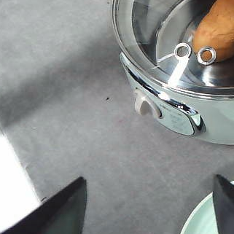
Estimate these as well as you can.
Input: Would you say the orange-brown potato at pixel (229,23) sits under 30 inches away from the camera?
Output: yes
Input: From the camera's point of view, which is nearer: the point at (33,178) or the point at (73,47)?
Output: point at (33,178)
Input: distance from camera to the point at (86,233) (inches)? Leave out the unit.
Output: 16.0
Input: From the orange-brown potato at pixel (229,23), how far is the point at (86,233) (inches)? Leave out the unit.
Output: 11.5
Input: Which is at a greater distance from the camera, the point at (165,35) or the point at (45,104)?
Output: point at (45,104)
